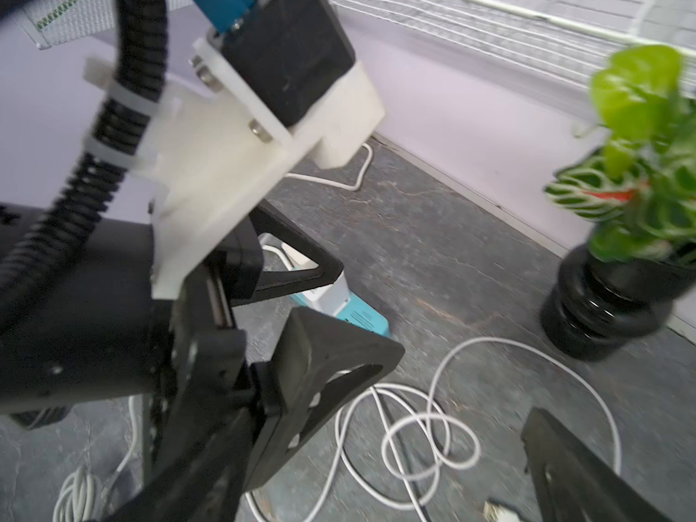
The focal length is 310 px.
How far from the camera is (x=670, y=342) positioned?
31.9cm

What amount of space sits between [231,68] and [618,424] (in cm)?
42.5

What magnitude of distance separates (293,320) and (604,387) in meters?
0.37

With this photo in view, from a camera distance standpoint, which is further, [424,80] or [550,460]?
[424,80]

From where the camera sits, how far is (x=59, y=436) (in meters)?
0.40

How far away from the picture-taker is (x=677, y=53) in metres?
0.13

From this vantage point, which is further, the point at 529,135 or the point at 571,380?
the point at 529,135

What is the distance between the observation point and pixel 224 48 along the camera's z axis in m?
0.09

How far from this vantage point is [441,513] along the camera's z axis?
28.4 cm

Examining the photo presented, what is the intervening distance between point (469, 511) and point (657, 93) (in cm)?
33.4

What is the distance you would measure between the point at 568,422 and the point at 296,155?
37.2 cm

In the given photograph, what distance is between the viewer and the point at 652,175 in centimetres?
15.6

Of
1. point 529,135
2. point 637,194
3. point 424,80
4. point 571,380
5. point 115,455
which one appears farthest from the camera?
point 424,80

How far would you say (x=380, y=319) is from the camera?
37.3cm

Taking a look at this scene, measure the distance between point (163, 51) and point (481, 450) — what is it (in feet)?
1.21

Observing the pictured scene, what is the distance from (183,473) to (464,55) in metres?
0.52

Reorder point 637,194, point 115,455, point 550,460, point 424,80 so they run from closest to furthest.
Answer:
1. point 550,460
2. point 637,194
3. point 115,455
4. point 424,80

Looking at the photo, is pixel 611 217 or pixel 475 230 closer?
pixel 611 217

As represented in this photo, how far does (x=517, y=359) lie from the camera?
344 mm

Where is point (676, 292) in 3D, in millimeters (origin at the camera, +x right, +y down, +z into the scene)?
(261, 24, 215)

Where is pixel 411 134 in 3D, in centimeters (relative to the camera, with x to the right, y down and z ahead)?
(13.1, -23.9, 60.4)

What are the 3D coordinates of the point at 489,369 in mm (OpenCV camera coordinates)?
(167, 118, 344)

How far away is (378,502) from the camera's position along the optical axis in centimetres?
30.0
